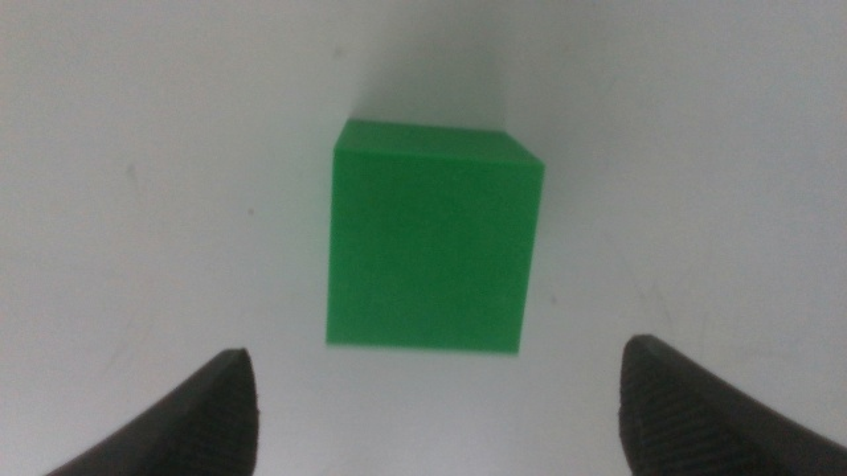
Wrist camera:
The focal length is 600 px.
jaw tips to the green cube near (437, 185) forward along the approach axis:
1.3 in.
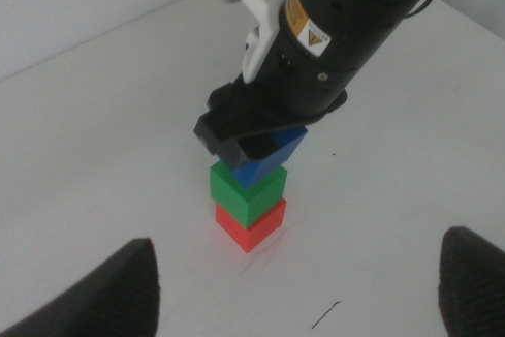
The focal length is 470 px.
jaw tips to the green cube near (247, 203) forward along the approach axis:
10.2 in.
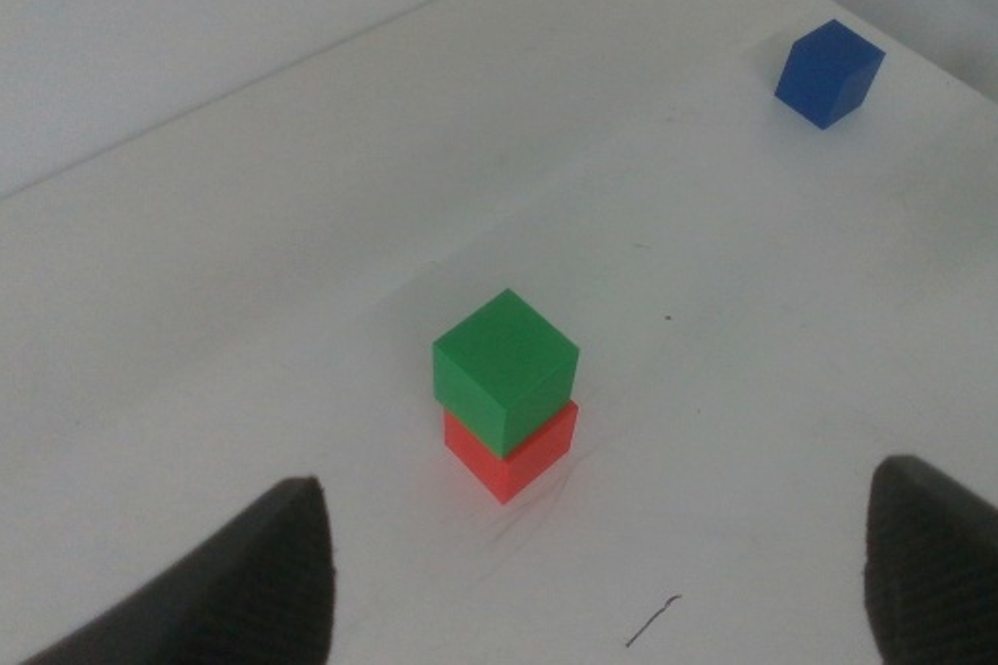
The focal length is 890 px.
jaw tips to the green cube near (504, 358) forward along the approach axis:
10.8 in.
